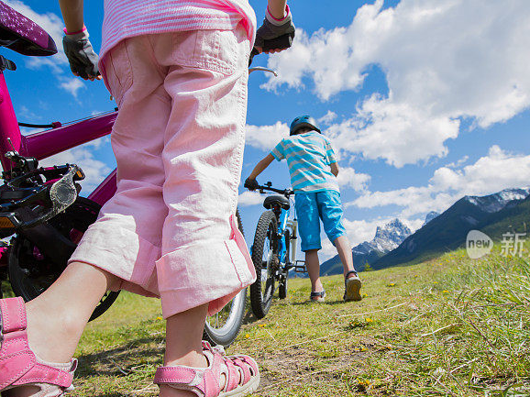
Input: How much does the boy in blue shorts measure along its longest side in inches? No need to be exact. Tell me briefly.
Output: About 38 inches.
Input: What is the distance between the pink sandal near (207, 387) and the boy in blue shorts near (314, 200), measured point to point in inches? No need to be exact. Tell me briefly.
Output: ~59 inches
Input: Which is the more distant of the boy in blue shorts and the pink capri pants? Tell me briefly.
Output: The boy in blue shorts is more distant.
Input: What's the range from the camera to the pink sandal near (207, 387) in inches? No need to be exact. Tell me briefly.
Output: Roughly 27 inches.
